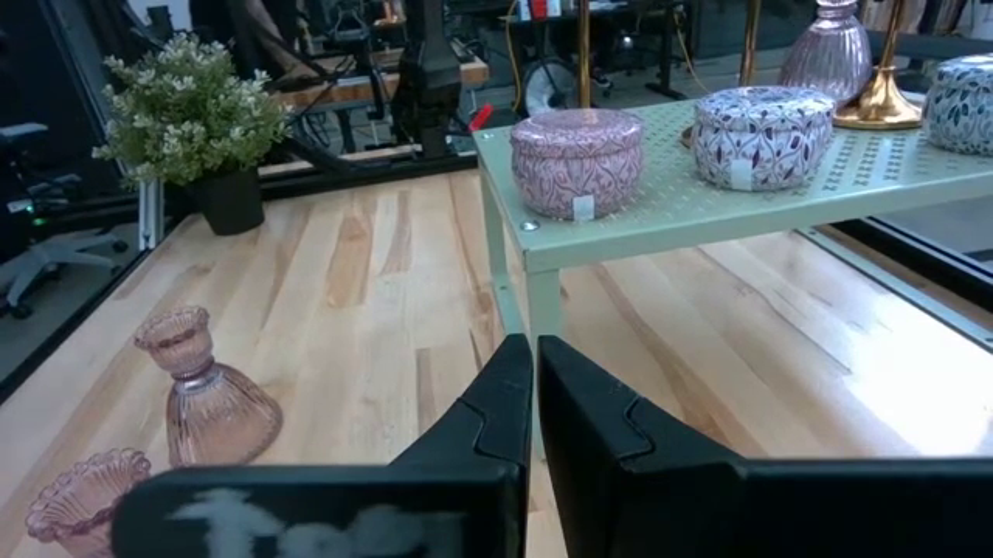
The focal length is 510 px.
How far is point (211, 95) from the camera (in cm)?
52.9
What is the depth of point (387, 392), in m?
0.351
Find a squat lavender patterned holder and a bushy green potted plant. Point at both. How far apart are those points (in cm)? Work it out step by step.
Squat lavender patterned holder: pixel (577, 146), depth ~ 21.5 cm
Bushy green potted plant: pixel (197, 121), depth ~ 52.6 cm
Difference in the image plane ~ 36.1 cm
Depth difference = 52.6 - 21.5 = 31.1 cm
Distance = sqrt(difference in the image plane**2 + depth difference**2) = sqrt(36.1**2 + 31.1**2) = 47.6 cm
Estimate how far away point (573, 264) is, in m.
0.225
